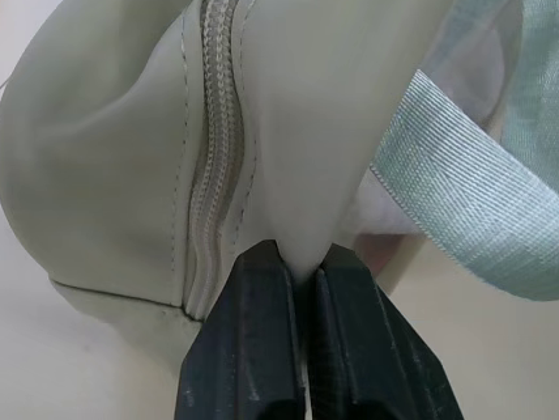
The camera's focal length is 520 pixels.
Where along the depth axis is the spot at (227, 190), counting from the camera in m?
0.11

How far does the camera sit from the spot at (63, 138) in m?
0.10

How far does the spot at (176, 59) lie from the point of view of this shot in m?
0.10

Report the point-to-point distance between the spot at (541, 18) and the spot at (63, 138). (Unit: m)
0.18

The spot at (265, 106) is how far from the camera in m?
0.09

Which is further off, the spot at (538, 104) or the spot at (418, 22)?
spot at (538, 104)

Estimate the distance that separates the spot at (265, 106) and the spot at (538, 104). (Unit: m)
0.14

